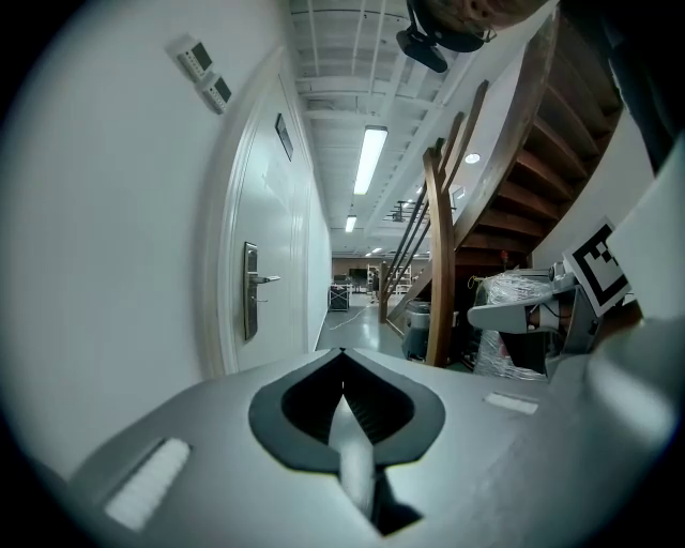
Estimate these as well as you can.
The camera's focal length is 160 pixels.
> What depth would a depth sensor at the camera report for the spot at (438, 306)?
a. 4.1 ft b. 8.0 ft c. 30.5 ft d. 15.6 ft
a
> How far does the spot at (344, 310) lie from the point of view of this shot?
a. 9.6 ft b. 13.7 ft c. 6.7 ft d. 19.5 ft
b
> How much further from the lens than the spot at (241, 218) is the spot at (419, 360)?
a. 3.8 ft b. 7.3 ft
a
> is the spot at (374, 150) further away than 2.4 ft from cam
a. Yes b. No
a
> From the camera's point of view, is the spot at (349, 240) or the spot at (219, 359) farther away?
a. the spot at (349, 240) b. the spot at (219, 359)
a
